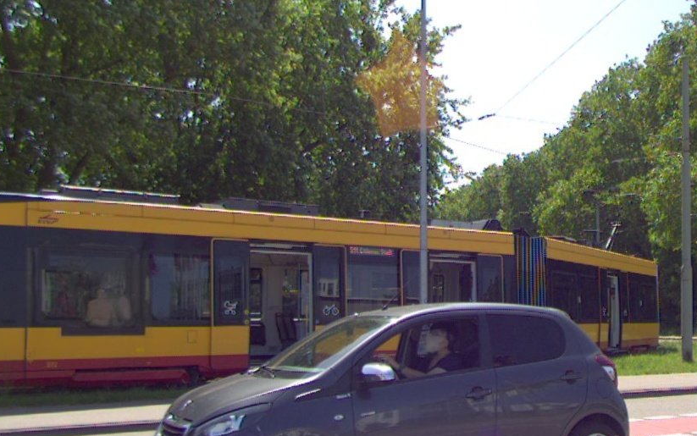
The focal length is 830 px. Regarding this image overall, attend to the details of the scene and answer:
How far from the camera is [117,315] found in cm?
1505

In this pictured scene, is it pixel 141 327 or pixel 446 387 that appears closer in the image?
pixel 446 387

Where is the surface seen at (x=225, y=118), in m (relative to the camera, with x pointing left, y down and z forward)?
(4.42, -3.47, 32.62)

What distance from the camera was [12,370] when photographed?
14221 mm

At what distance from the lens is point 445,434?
5.58 m

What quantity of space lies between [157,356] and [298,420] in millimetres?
10603

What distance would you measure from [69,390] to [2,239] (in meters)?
2.58

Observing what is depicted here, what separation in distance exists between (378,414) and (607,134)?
68.6 meters

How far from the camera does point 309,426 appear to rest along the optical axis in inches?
205

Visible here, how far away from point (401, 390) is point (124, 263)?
1068cm

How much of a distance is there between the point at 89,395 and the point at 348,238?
605 cm

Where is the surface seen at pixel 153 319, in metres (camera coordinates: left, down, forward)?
(3.40, 1.76, 15.37)

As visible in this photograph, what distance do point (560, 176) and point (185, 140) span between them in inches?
1855

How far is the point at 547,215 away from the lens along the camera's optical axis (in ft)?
230

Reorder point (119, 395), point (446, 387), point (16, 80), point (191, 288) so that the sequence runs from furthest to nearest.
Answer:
point (16, 80) → point (191, 288) → point (119, 395) → point (446, 387)

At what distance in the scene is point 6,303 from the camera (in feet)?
46.9

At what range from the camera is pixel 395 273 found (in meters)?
17.8

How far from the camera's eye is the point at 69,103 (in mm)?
25790

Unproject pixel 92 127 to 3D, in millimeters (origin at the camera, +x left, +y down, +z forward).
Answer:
(7111, -2409, 25379)

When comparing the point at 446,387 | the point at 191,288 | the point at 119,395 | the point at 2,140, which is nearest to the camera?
the point at 446,387

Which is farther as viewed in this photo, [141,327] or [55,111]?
[55,111]

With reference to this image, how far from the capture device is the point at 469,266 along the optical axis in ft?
62.2

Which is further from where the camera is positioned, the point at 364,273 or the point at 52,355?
the point at 364,273
